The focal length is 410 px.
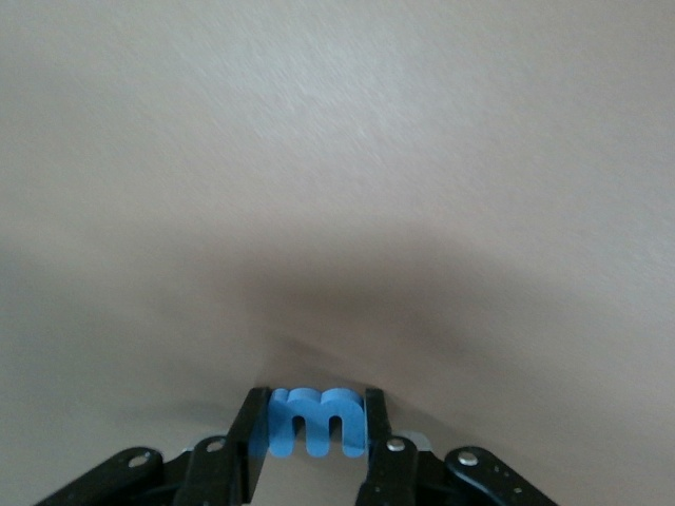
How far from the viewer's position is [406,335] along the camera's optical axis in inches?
6.01

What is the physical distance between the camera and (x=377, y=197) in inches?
5.68

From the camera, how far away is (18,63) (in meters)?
0.140

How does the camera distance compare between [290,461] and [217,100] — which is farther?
[290,461]

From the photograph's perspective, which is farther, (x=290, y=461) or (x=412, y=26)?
(x=290, y=461)

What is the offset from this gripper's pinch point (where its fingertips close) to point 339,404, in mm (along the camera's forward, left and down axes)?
(-16, -10, -9)

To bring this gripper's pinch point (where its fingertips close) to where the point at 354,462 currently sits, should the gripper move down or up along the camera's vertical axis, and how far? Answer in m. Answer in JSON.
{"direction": "down", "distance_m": 0.019}

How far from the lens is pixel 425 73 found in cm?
13.6

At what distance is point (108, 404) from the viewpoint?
0.162 meters

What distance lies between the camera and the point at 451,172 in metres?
0.142

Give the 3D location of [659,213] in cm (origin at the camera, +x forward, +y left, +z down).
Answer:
(14.2, -11.2, -1.5)

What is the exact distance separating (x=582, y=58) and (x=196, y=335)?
0.167m

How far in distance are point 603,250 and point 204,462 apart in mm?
147

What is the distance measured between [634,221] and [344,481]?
14.7 centimetres

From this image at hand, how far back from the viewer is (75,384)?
0.161 metres

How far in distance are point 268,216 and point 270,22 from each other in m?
0.065

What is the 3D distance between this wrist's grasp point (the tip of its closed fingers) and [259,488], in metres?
0.040

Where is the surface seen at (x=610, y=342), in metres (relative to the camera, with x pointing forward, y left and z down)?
(0.151, -0.100, 0.031)

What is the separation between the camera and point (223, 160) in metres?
0.144

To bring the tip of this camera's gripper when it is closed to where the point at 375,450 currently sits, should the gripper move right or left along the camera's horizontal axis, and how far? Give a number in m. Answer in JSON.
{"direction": "right", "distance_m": 0.020}

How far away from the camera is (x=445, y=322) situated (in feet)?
0.496

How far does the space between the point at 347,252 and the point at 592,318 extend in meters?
0.093

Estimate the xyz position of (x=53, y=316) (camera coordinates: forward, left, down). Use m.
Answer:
(0.156, 0.111, 0.023)

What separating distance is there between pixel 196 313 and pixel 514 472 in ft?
0.379
